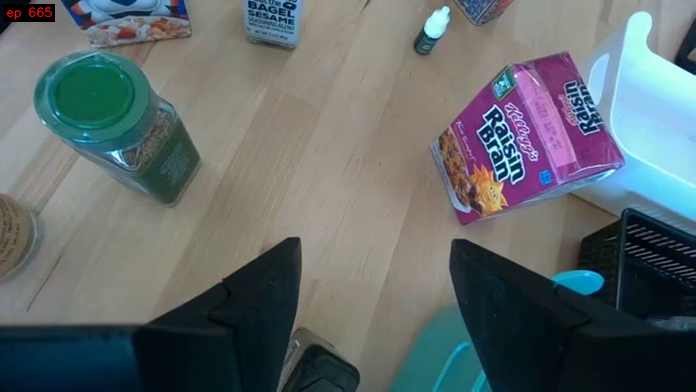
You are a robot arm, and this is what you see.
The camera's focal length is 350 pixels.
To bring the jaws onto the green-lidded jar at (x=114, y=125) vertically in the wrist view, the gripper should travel 3.0 centimetres up.
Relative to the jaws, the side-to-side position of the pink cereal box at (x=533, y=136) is 8.8 centimetres to the right.
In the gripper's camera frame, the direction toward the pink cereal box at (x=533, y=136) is up.
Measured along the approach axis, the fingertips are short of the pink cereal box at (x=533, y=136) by 8.8 centimetres.
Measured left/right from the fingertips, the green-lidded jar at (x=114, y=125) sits 11.0 centimetres to the left.
